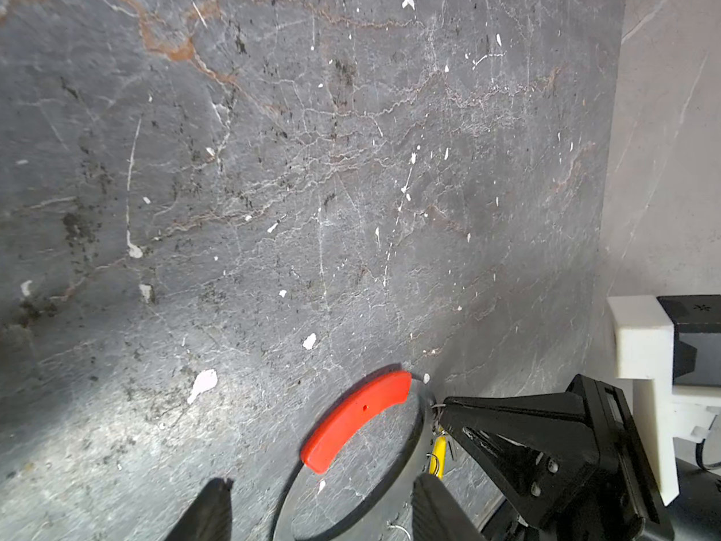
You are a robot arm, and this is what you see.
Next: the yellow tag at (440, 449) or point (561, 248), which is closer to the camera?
The yellow tag at (440, 449).

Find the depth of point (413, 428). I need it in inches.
9.9 inches.

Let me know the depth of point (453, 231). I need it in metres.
0.266 metres.

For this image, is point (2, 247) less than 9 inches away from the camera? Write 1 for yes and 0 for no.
1

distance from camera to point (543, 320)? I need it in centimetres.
44.0 centimetres.

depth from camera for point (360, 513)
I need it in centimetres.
21.6 centimetres.

